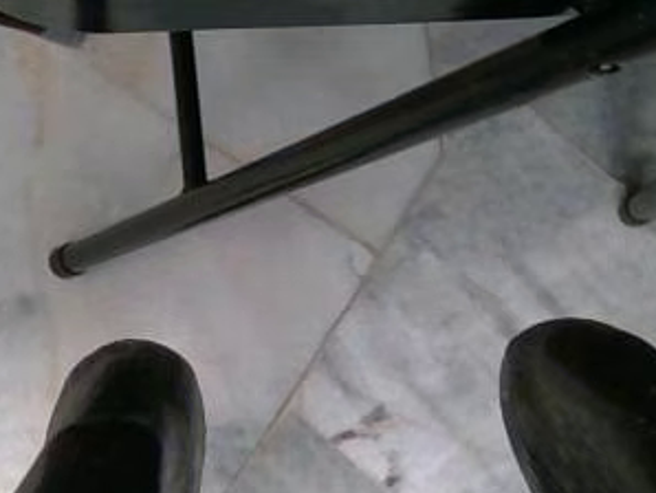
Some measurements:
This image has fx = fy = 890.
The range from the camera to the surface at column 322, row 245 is 0.672 m.
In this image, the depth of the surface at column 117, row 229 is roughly 0.555 m.
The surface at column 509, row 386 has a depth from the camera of 0.101 m.
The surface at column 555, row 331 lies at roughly 0.098 m from the camera.
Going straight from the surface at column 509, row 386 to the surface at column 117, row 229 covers 0.480 m.
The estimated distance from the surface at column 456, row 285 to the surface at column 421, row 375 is 0.074 m.
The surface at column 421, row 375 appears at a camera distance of 0.670 m.
